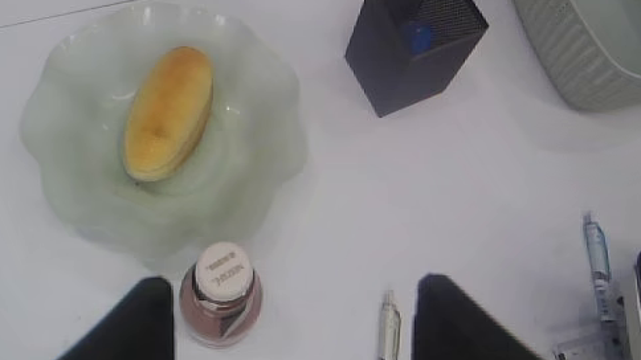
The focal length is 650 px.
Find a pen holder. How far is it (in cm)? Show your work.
Position in the image: (421, 24)
Endpoints: (351, 69), (472, 0)
Size in the image = √((472 - 351)² + (69 - 0)²) = 139 px
Actual size ≈ 12.2 cm
Distance from the camera = focal length × actual size / size in the image = 650 × 12.2 / 139 = 57.1 cm
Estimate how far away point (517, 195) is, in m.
0.574
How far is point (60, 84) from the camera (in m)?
0.521
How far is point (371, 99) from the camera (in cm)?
58.8
